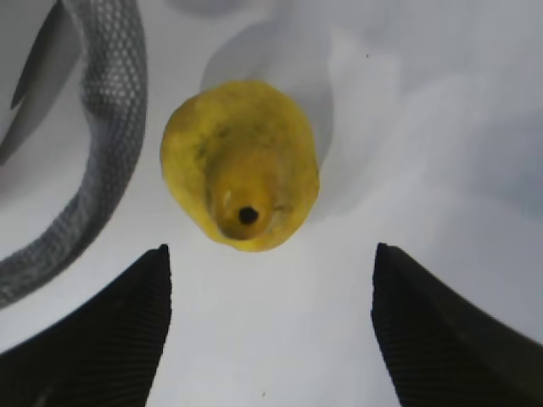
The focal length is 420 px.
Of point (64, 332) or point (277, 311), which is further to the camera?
point (277, 311)

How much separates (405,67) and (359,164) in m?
0.057

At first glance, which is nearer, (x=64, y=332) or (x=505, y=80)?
(x=64, y=332)

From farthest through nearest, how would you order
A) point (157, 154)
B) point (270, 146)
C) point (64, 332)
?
point (157, 154) → point (270, 146) → point (64, 332)

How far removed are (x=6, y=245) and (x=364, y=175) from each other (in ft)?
0.710

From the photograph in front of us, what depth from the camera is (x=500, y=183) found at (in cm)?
22.5

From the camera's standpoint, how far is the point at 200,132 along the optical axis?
0.590 ft

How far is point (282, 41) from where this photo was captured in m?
0.229

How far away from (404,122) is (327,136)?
42 millimetres

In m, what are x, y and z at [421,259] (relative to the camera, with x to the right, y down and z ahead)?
(0.082, 0.040, 0.233)

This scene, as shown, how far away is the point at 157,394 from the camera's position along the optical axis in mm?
252

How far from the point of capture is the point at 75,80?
24.1cm

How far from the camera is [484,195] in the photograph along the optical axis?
0.227 metres

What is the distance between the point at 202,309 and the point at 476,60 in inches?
8.03

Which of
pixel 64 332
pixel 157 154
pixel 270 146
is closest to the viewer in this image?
pixel 64 332

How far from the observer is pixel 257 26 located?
22.9 cm

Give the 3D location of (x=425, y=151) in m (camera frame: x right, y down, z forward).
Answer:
(0.083, -0.020, 0.227)

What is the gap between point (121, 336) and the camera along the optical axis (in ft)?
0.280

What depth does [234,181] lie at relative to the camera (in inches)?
6.06

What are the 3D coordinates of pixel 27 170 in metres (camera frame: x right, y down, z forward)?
(-0.146, -0.011, 0.249)

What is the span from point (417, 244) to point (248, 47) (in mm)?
144

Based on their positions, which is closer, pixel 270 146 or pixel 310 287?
pixel 270 146

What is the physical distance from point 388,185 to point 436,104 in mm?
50
